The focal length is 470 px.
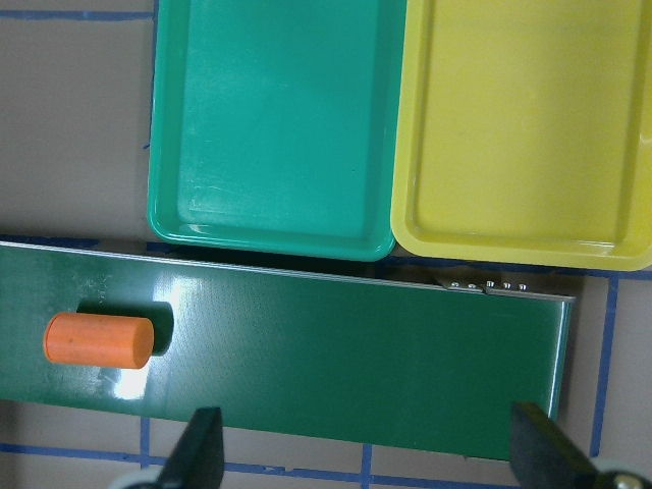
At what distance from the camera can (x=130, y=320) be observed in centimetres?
42.7

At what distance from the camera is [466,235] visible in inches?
18.87

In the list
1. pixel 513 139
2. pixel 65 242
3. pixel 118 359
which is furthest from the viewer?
pixel 65 242

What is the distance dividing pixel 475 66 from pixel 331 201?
0.636ft

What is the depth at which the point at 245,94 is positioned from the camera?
484mm

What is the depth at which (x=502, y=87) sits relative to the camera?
0.468 meters

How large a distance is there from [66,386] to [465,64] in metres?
0.496

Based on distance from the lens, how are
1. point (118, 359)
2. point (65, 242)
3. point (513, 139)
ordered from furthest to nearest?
point (65, 242), point (513, 139), point (118, 359)

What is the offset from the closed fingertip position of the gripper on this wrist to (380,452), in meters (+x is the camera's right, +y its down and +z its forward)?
(0.044, 0.165, 0.347)

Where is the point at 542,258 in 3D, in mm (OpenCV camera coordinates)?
(204, 13, 451)

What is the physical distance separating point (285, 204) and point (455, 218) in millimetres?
175

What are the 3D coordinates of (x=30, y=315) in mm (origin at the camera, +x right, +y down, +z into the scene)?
(-282, 67, 447)

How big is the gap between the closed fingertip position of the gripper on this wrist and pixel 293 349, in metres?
0.277

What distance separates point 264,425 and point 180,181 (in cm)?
25.7

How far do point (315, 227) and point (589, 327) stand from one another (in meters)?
0.299

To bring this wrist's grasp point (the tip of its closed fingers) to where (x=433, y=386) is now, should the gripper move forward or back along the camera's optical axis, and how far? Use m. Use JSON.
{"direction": "forward", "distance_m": 0.265}

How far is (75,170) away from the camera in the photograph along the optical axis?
50.3 centimetres

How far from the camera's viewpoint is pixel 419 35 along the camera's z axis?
446mm

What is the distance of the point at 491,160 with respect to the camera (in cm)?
47.5

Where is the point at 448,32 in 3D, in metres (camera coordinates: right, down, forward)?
(0.119, -0.209, 0.466)

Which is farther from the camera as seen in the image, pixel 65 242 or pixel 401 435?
pixel 65 242

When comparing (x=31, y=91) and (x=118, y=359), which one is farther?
(x=31, y=91)

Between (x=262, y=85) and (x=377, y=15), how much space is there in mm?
133

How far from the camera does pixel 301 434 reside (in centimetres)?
43.6

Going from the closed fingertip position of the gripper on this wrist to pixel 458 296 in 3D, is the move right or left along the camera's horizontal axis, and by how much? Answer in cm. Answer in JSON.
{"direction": "right", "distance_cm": 10.4}

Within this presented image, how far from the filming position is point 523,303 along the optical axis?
1.361 feet

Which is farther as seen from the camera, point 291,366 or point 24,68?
point 24,68
